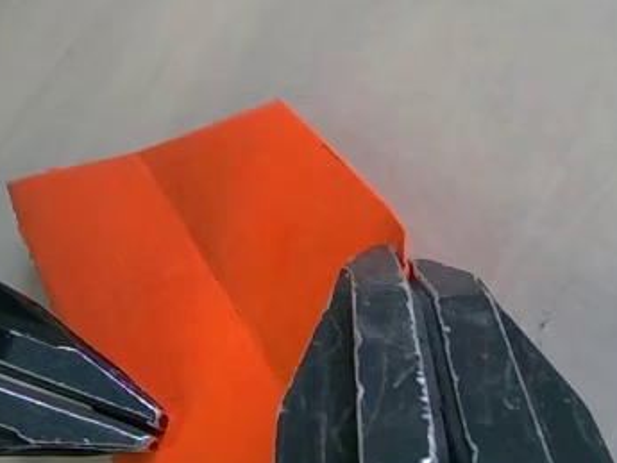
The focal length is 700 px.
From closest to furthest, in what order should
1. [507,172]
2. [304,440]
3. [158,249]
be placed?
[304,440] → [507,172] → [158,249]

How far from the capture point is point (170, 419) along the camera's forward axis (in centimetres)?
14.2

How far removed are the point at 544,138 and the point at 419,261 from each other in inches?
1.79

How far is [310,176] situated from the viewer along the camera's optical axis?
0.147 meters

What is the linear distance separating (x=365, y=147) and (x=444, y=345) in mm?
79

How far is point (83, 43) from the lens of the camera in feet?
0.823

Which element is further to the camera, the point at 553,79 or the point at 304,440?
the point at 553,79

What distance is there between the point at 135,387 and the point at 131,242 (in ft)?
0.136

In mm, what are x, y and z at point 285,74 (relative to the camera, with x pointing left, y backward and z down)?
(6, -173, -39)

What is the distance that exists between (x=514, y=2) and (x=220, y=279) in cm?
8.4

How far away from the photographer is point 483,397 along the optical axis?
2.57 inches

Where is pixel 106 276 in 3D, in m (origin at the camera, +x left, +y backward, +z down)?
(0.045, -0.162, 0.010)

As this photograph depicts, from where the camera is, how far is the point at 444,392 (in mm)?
66

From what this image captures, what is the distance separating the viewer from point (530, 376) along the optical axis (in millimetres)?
69

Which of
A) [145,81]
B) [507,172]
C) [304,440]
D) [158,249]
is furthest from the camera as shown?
[145,81]

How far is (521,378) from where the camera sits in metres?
0.068

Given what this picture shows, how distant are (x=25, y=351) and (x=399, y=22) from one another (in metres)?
0.104

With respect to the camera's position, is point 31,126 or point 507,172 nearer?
point 507,172

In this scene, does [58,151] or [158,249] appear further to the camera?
[58,151]

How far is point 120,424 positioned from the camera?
5.27 inches

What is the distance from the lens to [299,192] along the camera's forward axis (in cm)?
14.5

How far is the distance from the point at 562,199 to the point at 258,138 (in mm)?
73

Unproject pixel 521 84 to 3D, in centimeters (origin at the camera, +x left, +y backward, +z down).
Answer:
(-4.0, -12.9, -2.8)
